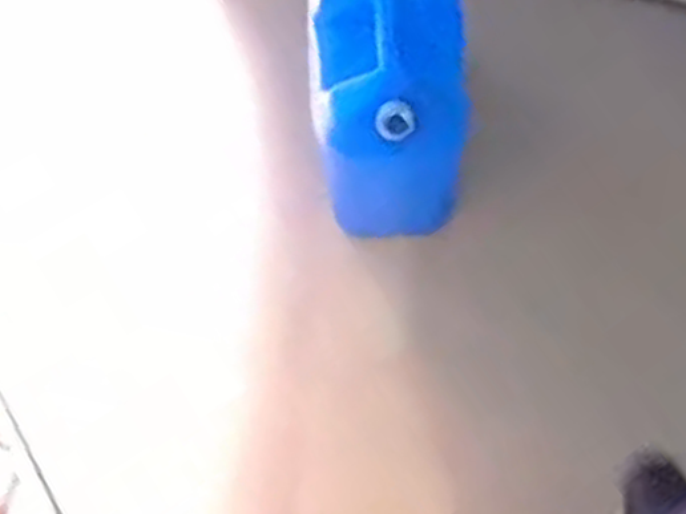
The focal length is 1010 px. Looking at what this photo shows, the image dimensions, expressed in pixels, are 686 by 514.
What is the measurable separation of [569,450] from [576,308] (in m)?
0.206

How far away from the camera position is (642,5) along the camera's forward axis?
1.505 meters

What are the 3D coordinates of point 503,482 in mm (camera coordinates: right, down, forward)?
(224, 313, 1431)

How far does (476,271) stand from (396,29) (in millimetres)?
454

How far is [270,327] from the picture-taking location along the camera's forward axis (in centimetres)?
146.9

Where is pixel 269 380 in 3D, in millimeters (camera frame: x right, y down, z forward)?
(-103, 173, 1456)

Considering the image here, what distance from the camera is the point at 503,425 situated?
144.2 centimetres

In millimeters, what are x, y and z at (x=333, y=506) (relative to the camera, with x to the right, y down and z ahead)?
(-12, 341, 1420)

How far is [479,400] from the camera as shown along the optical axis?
4.744 feet

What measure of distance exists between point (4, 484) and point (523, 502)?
0.690 m

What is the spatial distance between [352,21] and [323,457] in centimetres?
62.3

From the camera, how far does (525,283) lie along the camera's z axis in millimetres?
1457

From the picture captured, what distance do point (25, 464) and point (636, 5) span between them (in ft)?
3.571

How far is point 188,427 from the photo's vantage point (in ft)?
4.765

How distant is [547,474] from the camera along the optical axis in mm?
1433

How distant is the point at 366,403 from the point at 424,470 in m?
0.123

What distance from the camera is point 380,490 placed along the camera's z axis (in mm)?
1432

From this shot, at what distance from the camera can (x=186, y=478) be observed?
4.630ft
